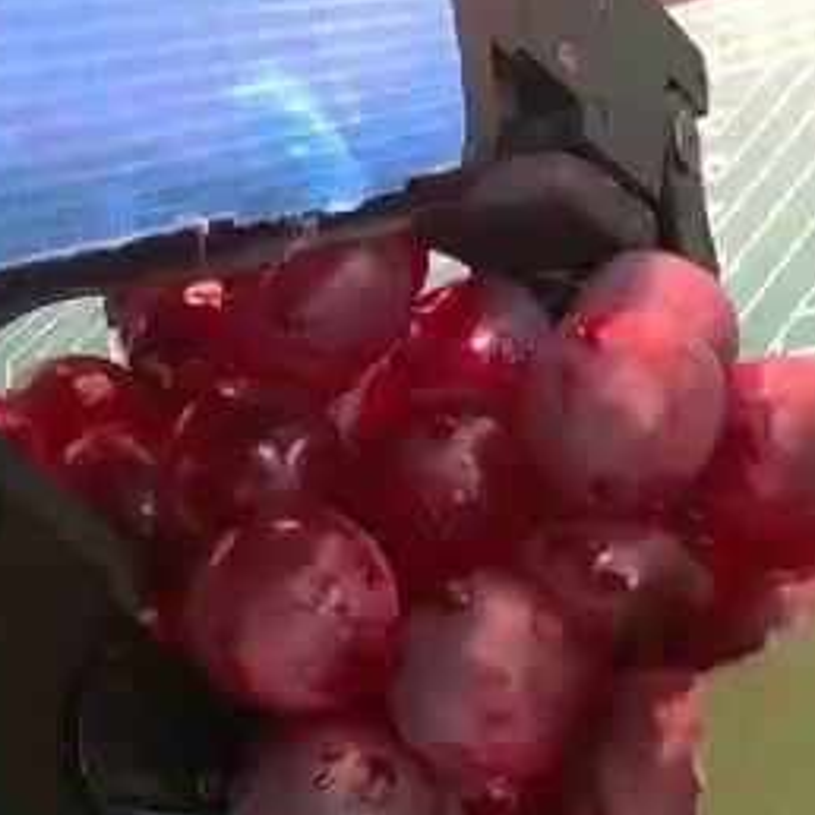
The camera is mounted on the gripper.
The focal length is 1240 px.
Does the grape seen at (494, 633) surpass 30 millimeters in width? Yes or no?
no

